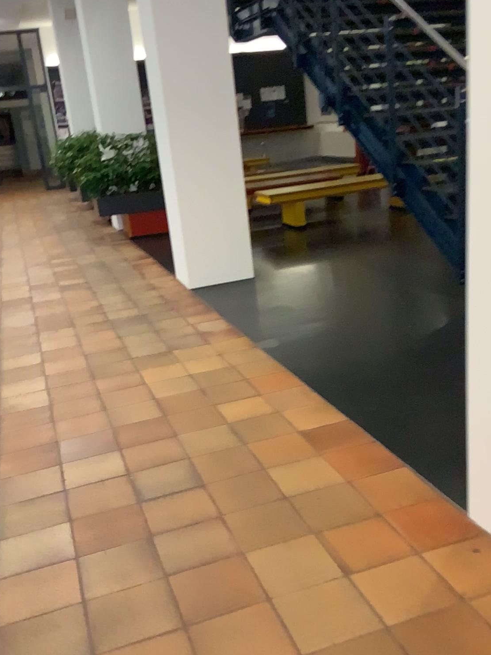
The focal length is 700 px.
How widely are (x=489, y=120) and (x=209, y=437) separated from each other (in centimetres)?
185

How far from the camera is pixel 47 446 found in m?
3.20

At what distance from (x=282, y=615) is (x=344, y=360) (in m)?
2.06

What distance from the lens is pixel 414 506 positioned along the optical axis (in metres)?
2.41

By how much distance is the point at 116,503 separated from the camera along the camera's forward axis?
2.65 m

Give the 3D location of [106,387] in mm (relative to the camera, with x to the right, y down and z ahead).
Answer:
(-760, 330, 3853)

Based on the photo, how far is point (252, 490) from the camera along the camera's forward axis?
263 centimetres

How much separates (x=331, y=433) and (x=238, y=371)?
3.25ft

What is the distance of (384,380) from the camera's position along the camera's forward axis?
3.50 metres

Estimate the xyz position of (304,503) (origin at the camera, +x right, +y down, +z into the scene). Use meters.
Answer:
(0.22, 0.63, 2.50)

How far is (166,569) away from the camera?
2.21 metres

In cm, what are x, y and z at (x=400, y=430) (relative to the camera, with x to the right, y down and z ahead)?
(67, 44, 297)

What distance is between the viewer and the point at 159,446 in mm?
3081

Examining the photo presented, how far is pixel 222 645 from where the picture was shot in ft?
6.09

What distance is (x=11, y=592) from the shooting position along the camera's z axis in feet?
7.23
